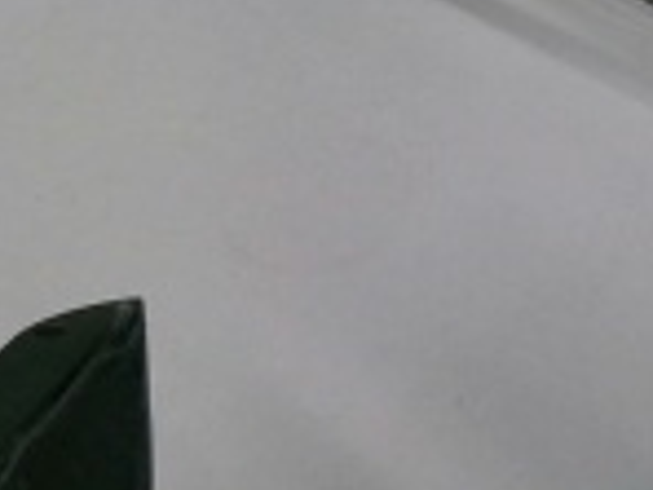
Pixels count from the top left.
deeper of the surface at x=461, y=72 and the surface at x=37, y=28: The surface at x=37, y=28.
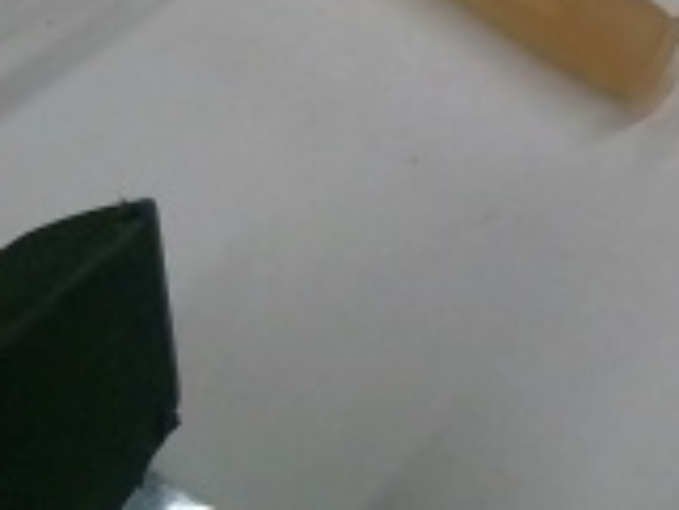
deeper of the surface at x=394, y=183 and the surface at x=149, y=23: The surface at x=149, y=23.
